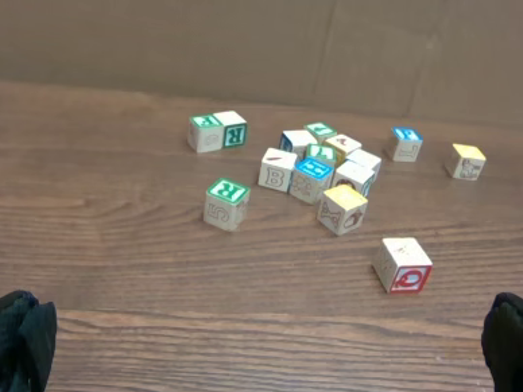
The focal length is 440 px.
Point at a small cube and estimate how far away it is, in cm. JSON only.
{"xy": [341, 210], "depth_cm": 38.0}
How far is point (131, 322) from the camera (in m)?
0.29
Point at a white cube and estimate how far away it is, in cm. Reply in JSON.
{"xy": [468, 160], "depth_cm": 49.8}
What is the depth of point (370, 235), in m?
0.40
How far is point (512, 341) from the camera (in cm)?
8.4
